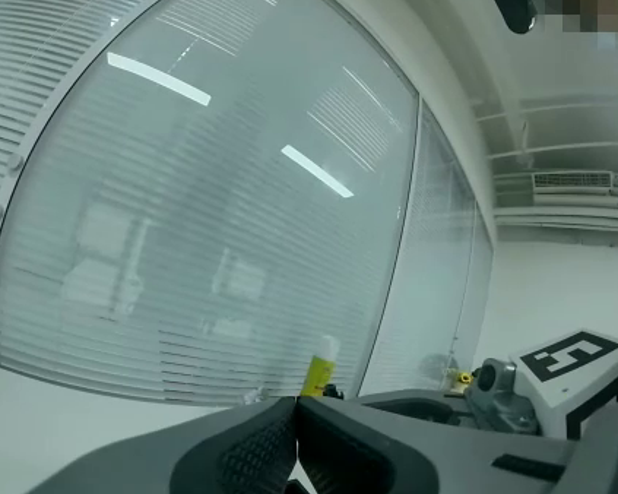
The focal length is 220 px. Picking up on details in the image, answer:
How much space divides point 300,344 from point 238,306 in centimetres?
22.2

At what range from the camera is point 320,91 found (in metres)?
0.668

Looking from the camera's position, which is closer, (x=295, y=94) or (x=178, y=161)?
(x=178, y=161)

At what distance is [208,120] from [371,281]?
2.256ft

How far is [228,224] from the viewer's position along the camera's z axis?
47.7 cm

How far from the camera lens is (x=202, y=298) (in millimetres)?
430

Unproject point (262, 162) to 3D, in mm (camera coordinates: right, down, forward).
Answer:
(-111, -209, 534)

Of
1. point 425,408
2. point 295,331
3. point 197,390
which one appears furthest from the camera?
point 295,331

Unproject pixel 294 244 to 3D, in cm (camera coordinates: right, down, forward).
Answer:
(-3.8, -0.6, 58.1)

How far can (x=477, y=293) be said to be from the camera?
72.13 inches

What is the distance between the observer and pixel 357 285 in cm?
72.8

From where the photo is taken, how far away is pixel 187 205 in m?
0.423

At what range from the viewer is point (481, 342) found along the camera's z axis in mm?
2081

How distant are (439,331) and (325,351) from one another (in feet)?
3.617

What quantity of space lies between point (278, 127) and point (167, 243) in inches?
15.88

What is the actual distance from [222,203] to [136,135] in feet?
0.764

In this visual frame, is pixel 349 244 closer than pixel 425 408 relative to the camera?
No

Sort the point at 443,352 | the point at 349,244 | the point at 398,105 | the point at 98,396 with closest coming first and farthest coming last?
the point at 98,396 → the point at 349,244 → the point at 398,105 → the point at 443,352

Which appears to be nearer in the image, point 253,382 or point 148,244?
point 148,244

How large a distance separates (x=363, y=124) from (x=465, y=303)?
5.181ft

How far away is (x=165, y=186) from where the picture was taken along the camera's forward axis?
397 millimetres

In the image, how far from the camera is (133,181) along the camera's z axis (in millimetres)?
358

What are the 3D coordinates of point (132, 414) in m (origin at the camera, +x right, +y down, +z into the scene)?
(-0.334, 0.301, 0.261)
